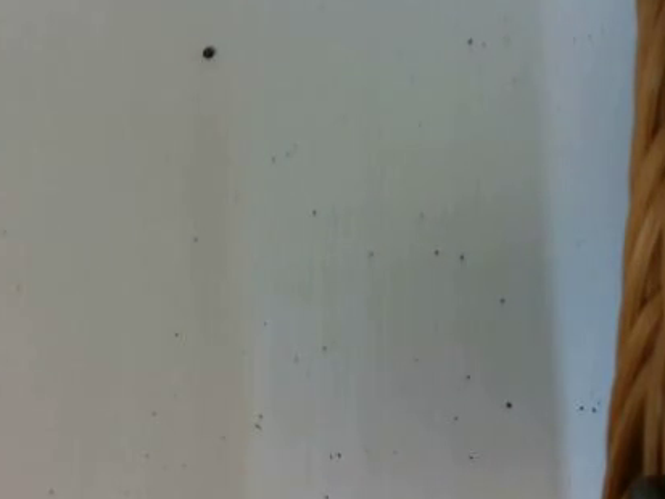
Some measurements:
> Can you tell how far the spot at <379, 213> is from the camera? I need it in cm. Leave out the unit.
21.0
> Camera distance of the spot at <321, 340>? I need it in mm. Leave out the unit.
204
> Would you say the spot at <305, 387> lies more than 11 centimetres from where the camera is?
yes
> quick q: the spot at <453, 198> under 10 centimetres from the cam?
no
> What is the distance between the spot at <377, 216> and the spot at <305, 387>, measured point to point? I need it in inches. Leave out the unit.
1.5
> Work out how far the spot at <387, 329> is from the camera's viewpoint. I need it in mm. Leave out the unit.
211
